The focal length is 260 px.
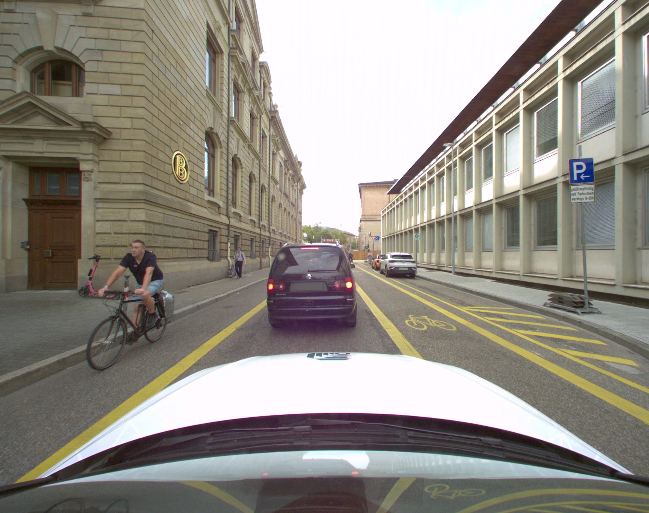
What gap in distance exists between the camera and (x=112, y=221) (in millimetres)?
8230

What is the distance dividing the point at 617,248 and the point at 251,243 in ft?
63.1

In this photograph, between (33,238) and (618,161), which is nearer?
(618,161)

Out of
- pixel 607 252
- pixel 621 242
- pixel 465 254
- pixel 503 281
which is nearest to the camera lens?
pixel 621 242

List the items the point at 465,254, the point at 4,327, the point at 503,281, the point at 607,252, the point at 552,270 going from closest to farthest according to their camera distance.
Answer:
the point at 4,327, the point at 607,252, the point at 552,270, the point at 503,281, the point at 465,254

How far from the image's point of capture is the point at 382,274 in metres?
19.5

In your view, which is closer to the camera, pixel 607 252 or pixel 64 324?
pixel 64 324

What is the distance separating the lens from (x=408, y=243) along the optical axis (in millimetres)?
29045

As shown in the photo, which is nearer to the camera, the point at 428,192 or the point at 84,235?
the point at 84,235

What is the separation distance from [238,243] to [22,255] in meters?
10.1

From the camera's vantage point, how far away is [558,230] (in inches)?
381

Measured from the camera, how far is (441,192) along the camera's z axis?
2104cm

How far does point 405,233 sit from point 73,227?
28.5m

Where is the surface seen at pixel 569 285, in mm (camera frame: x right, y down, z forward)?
(8643, 997, 9347)

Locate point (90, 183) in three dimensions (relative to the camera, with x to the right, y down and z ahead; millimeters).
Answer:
(-7167, -2200, 8059)

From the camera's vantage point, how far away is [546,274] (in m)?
10.7

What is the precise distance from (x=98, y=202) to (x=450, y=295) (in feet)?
39.9

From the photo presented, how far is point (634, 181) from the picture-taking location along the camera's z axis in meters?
7.53

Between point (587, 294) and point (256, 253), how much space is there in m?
19.1

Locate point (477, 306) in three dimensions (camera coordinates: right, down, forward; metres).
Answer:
(4.53, 1.45, 7.89)

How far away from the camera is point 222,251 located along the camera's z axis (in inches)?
570

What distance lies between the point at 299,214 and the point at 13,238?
42674 millimetres

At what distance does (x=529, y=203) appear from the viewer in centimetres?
1145
